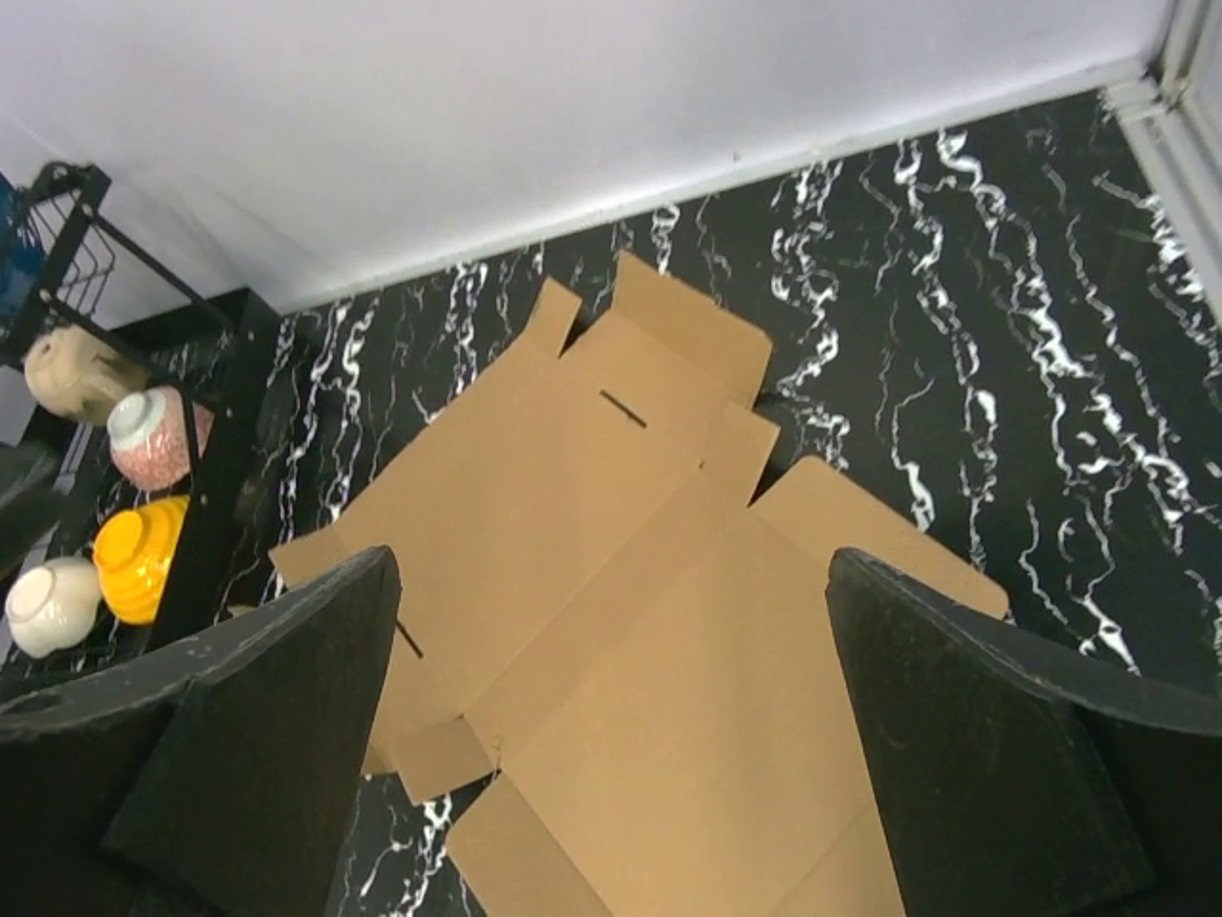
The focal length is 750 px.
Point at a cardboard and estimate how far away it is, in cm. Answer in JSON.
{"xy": [617, 648], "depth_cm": 53.2}
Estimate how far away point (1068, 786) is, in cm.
7.0
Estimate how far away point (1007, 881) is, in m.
0.08
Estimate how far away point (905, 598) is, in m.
0.11
